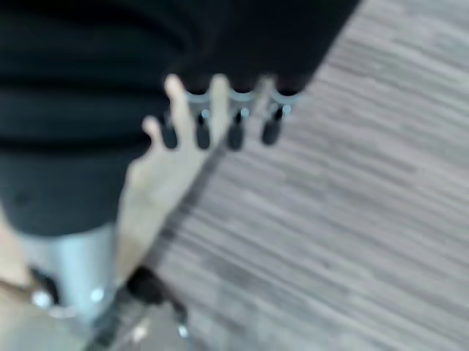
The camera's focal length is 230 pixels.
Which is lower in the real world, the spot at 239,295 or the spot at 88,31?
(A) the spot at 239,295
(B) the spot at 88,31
A
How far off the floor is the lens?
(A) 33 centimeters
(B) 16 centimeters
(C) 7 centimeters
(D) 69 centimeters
D
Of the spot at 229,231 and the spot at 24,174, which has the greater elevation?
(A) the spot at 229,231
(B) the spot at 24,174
B
